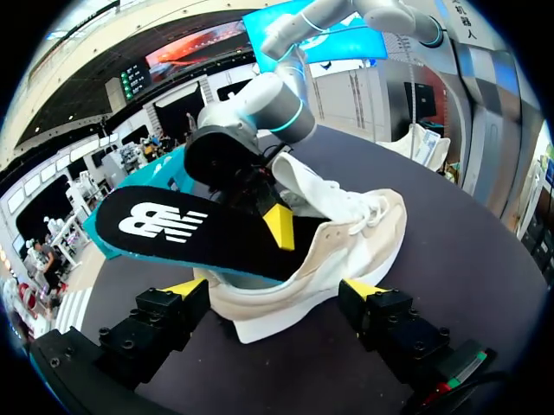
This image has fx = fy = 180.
Q: camera to the shoe at [346, 242] distance pls
In feet, please.
A: 0.5 feet.
Q: Which is closest to the camera between point [419, 184] and point [237, 81]?
A: Point [419, 184].
Q: Find the distance between point [153, 281] and the camera. In feet, please.
A: 0.9 feet.
